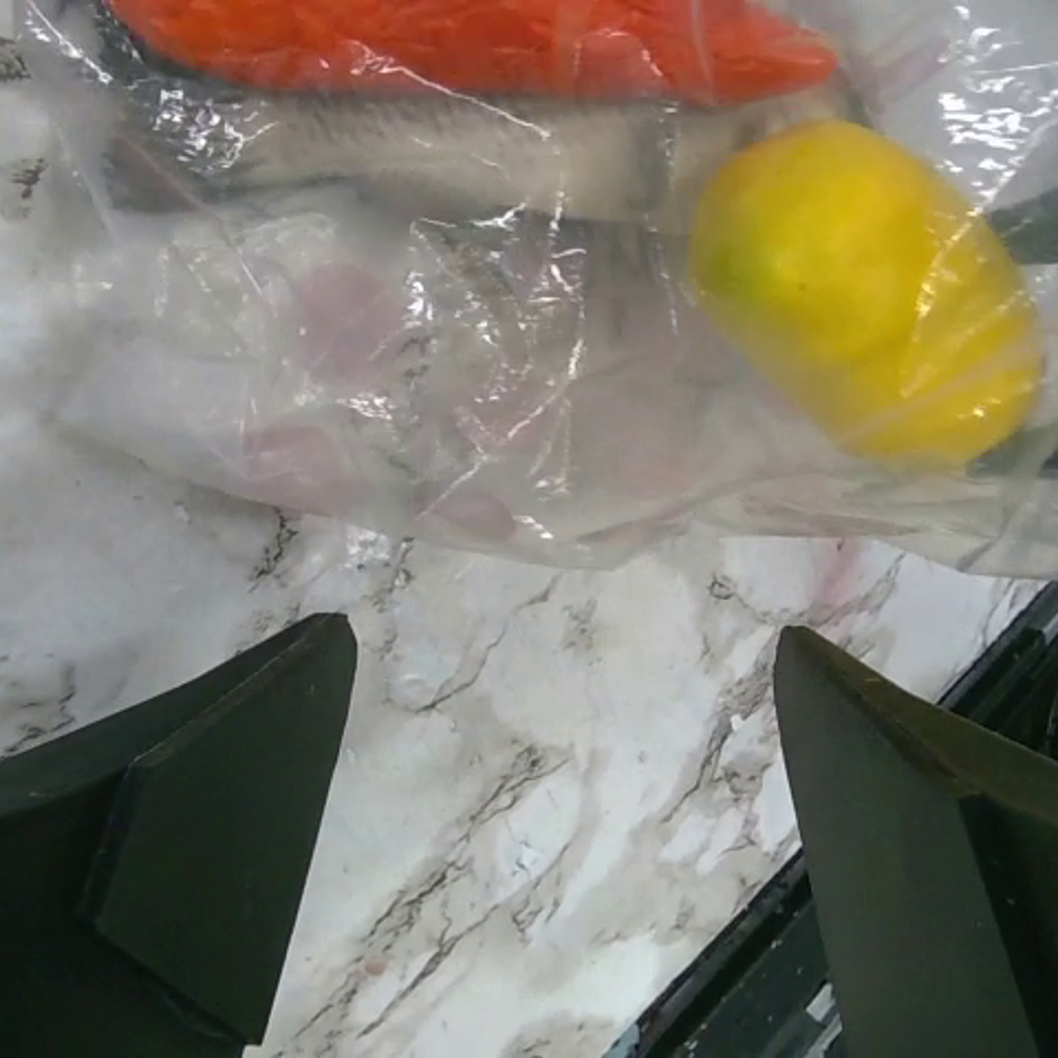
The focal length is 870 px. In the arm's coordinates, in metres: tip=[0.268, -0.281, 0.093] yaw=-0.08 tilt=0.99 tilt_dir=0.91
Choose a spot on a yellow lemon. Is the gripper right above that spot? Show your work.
Yellow lemon: at (847, 270)
Where the gripper would land: (357, 593)
Gap right in the image ≈ 0.057 m
Gap up in the image ≈ 0.068 m
Image right, in the arm's axes = (cos(yaw), sin(yaw)) = (cos(-0.08), sin(-0.08)) = (0.997, -0.080)
Image up, in the arm's axes = (-sin(yaw), cos(yaw)) = (0.080, 0.997)
Move = gap right × image right + gap up × image up = 0.057 × (0.997, -0.080) + 0.068 × (0.080, 0.997) = (0.062, 0.063) m
Target = tip + move = (0.268, -0.281) + (0.062, 0.063) = (0.330, -0.218) m
Length of the move = √(0.062² + 0.063²) = 0.088 m
Lined up (within 0.02 m)? 0.088 ≥ 0.02, so no
